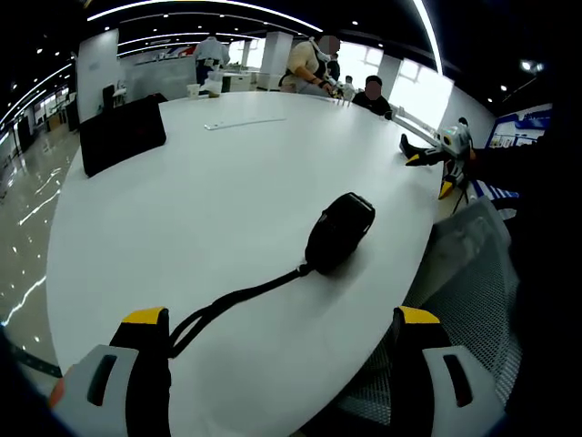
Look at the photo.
Question: depth check: the spot at pixel (185, 227) vs the spot at pixel (132, 175), which is farther
Answer: The spot at pixel (132, 175).

Question: What's the camera's distance to the spot at pixel (366, 149)?
Answer: 0.584 m.

Question: Estimate the distance between the camera and the spot at pixel (263, 76).
Answer: 4.366 m.

Question: How far from the camera would you say the spot at pixel (316, 177) is?
Answer: 0.374 m.

Question: distance from camera to the spot at pixel (239, 117)?
Answer: 0.569 m.

Question: Give the depth of the spot at pixel (186, 322) relative to the camera.
Answer: 0.148 m.

Question: Between the spot at pixel (132, 175) and the spot at pixel (186, 322), how far is it?
Answer: 0.310 m.

Question: What's the length of the vector from the spot at pixel (239, 117) to the spot at pixel (263, 76)?
Answer: 5.396 m.

